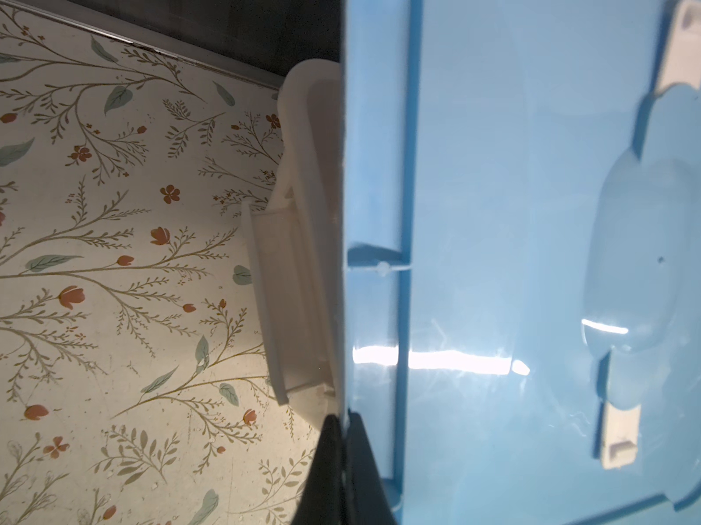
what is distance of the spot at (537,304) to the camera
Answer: 11.5cm
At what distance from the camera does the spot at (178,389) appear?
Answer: 23.8cm
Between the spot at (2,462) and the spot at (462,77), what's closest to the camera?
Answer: the spot at (462,77)
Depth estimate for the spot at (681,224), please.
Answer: 13.2cm
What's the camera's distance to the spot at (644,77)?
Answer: 11.0cm
